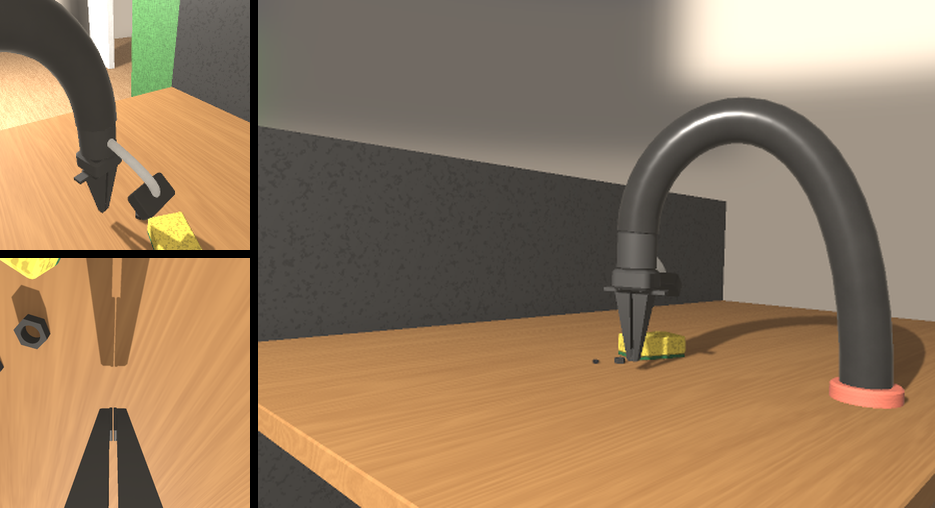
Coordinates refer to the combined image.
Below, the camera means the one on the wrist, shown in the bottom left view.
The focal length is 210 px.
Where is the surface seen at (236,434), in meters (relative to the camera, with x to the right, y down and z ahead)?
(0.096, 0.044, 0.186)

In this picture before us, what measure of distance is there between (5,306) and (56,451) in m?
0.133

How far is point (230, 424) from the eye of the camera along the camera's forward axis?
17.9 cm

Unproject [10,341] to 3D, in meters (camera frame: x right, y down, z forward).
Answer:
(-0.071, -0.026, 0.125)

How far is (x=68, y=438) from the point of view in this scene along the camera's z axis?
0.181 metres

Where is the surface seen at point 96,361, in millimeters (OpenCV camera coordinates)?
(-19, -14, 137)

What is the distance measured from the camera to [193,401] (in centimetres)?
16.1

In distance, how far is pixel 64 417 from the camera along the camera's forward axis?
16.5 centimetres

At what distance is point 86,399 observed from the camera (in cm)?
15.5

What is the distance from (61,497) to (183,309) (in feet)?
0.800

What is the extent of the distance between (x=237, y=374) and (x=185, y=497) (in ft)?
0.580

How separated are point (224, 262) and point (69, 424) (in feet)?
0.486

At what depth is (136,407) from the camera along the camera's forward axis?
163 millimetres

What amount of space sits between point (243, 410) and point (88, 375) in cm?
12.4

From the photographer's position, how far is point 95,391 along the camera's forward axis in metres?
0.152

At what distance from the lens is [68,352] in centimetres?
13.1

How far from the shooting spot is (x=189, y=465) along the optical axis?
212mm
